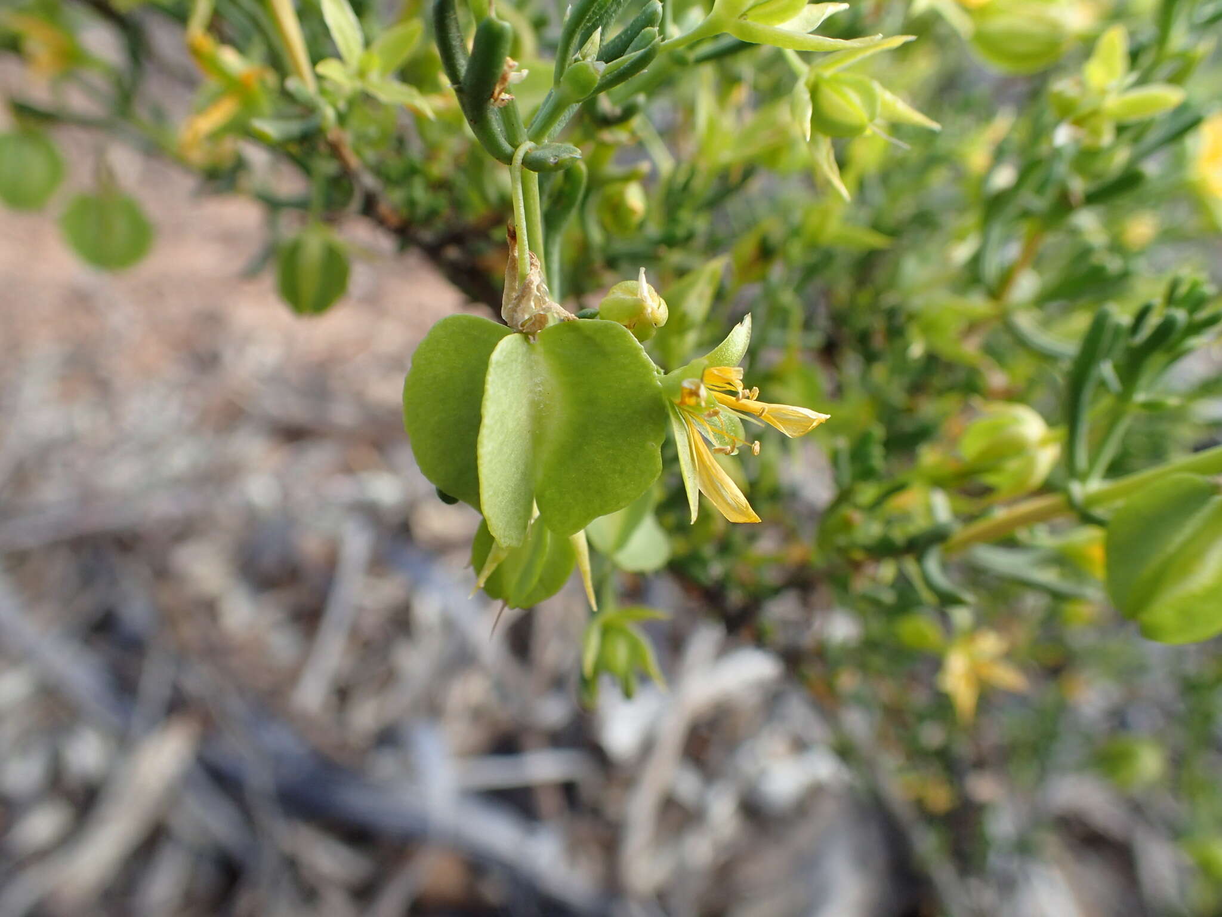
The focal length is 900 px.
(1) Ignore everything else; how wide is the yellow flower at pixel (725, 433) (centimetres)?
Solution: 1.0 centimetres.
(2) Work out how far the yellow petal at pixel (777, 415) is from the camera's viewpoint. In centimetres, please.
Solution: 6.2 centimetres.
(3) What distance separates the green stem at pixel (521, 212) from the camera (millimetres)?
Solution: 50 millimetres.
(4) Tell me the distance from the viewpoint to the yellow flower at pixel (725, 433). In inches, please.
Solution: 2.3 inches.
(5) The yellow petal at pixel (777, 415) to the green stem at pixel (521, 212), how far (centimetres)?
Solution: 2.3 centimetres.
